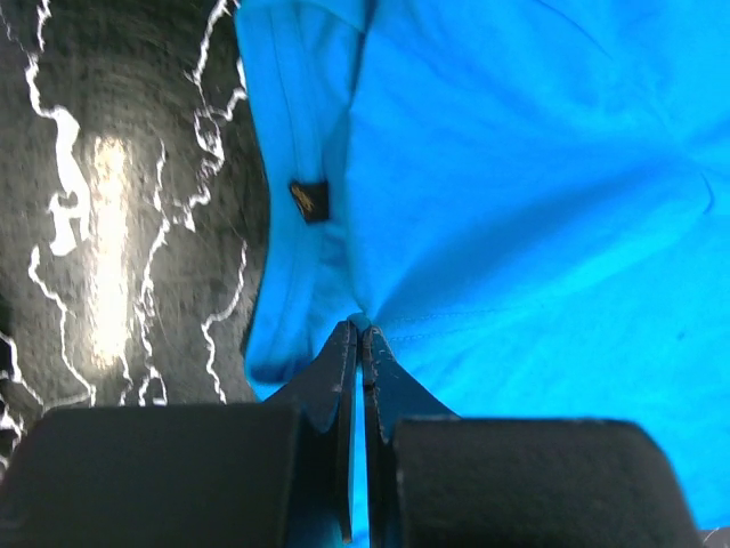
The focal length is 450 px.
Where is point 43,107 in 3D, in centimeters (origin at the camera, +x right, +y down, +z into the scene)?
(-11.0, -5.8, 15.0)

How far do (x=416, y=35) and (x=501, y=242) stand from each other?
92 millimetres

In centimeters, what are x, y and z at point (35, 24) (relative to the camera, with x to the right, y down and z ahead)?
(-10.7, -8.2, 14.2)

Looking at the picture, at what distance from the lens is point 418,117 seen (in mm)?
178

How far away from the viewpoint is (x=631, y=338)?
0.868 ft

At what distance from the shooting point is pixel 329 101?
17.1 centimetres

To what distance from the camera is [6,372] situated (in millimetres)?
176

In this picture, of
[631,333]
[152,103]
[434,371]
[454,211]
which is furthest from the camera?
[631,333]

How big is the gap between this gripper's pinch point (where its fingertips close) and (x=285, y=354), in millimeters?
64

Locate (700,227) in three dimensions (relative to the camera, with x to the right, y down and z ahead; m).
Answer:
(0.183, -0.028, 0.240)

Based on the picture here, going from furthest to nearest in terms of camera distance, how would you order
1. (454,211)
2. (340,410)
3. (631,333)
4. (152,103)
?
(631,333), (454,211), (152,103), (340,410)

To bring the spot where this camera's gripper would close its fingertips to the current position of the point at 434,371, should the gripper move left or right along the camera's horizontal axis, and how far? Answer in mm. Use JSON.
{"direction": "right", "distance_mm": 36}

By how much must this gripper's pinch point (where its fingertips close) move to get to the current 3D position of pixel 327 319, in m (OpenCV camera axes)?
(-0.016, -0.001, 0.052)

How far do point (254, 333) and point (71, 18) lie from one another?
131mm

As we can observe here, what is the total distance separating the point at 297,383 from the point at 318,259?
10.5 cm

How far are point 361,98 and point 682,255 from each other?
0.20m

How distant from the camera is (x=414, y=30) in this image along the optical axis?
0.17 meters

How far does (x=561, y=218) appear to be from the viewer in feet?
0.66

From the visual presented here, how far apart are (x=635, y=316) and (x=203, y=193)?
244 mm

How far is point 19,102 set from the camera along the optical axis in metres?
0.15

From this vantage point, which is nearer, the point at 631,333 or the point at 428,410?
the point at 428,410

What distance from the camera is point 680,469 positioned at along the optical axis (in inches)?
12.98

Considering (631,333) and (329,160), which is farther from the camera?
(631,333)

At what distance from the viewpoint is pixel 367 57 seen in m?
0.17

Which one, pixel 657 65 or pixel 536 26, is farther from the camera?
pixel 657 65

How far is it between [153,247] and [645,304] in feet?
0.86

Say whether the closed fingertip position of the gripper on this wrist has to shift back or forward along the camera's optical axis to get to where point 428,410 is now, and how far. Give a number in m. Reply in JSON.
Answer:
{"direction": "back", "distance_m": 0.068}
